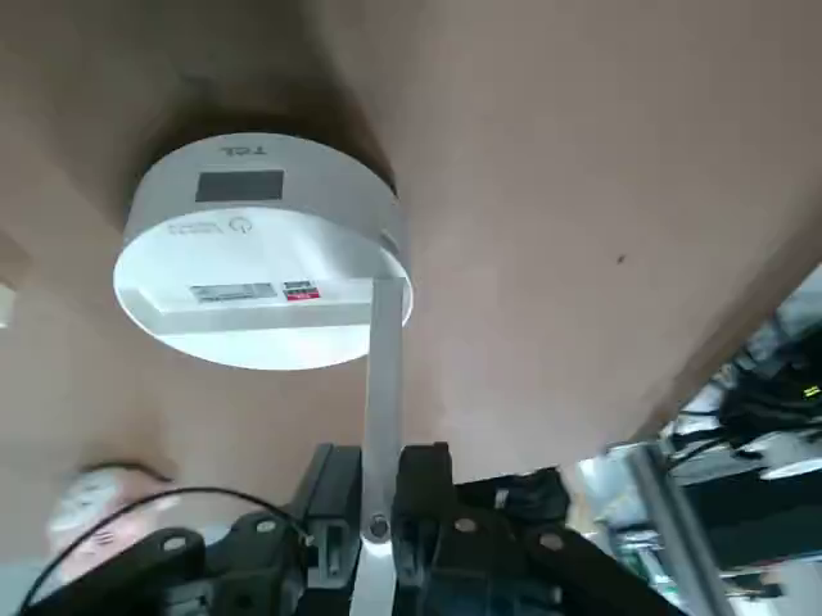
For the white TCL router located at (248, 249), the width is 3.9 inches.
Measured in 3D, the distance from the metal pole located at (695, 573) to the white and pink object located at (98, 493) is 24.3 inches.
